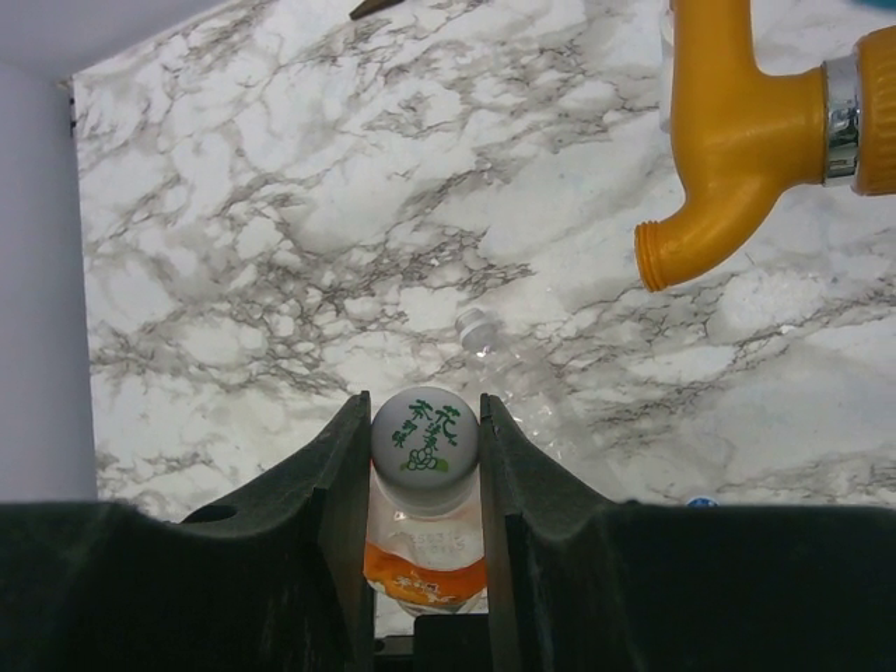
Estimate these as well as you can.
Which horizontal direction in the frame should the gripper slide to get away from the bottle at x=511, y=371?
left
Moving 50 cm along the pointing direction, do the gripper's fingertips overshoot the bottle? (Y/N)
Y
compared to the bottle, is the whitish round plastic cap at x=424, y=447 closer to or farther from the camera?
closer
